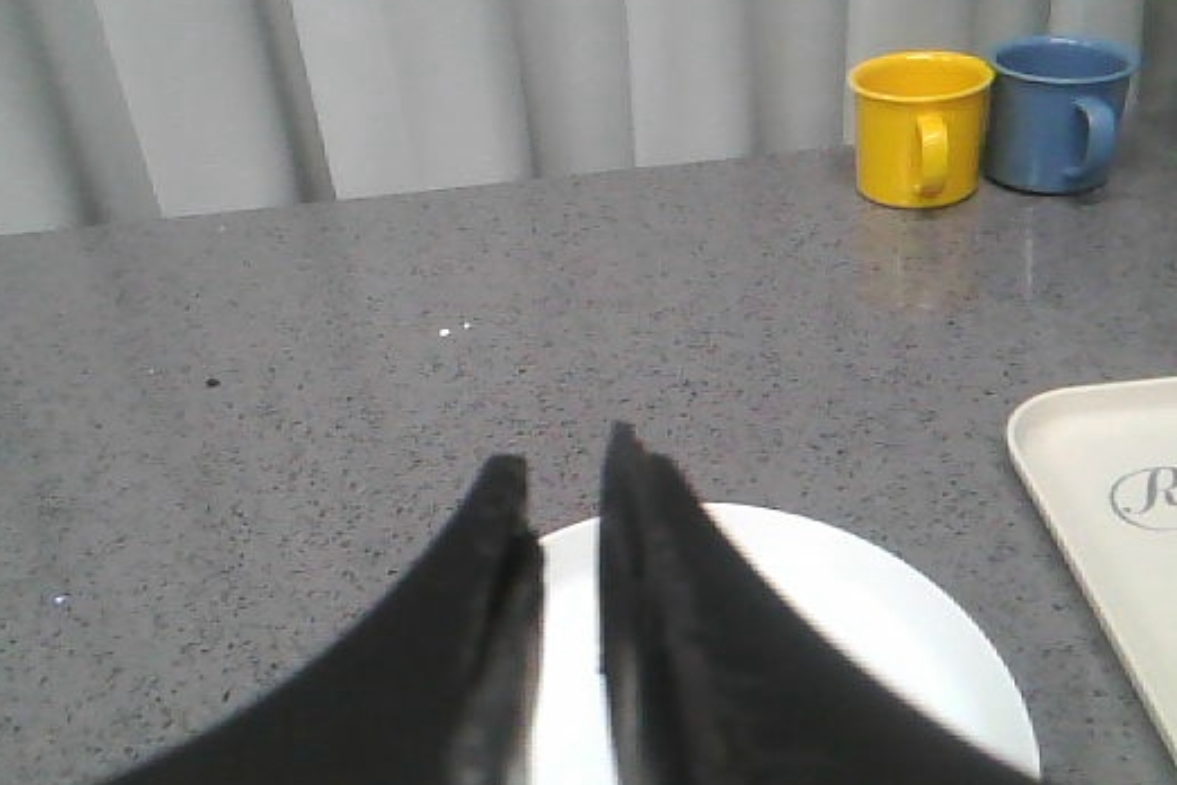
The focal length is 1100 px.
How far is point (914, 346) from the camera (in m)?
0.502
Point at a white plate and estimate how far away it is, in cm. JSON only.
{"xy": [880, 610], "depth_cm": 35.4}
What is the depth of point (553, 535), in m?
0.391
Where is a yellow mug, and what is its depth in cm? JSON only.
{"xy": [921, 98], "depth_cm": 58.3}
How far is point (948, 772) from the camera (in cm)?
6.4
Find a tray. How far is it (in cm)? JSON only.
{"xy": [1164, 481], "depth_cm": 40.1}
